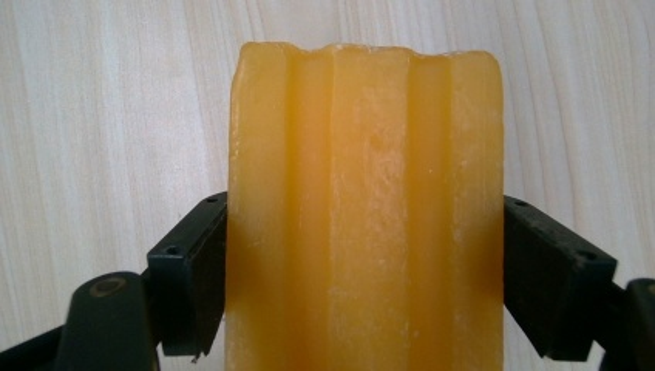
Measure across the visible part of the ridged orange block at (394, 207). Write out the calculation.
Actual size ≈ 6.3 cm
Opposite edges: (229, 207), (501, 207)
Size in pixels = 501 - 229 = 272 px
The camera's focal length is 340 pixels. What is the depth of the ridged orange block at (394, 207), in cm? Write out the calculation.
Depth = focal length · actual size / size in pixels = 340 · 6.3 / 272 = 7.9 cm
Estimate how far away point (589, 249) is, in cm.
6.6
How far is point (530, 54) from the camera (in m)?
0.174
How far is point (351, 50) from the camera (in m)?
0.078
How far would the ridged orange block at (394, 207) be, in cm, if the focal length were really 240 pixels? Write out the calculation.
Depth = focal length · actual size / size in pixels = 240 · 6.3 / 272 = 5.6 cm
